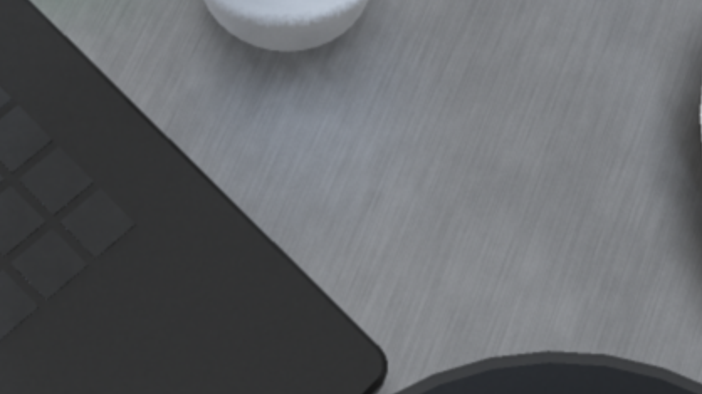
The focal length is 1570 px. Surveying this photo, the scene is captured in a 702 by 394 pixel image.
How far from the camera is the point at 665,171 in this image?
0.512 m

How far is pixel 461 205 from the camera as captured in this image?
50.4cm

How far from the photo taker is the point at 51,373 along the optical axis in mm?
465

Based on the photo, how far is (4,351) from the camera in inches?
18.36

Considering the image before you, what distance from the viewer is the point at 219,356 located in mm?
469

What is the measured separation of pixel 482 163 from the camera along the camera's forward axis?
0.509 meters

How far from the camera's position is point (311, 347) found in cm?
47.2

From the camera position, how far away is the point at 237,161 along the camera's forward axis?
0.504m

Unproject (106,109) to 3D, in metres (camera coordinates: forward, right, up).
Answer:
(0.495, -0.076, 0.027)

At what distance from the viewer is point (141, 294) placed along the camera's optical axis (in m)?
0.475
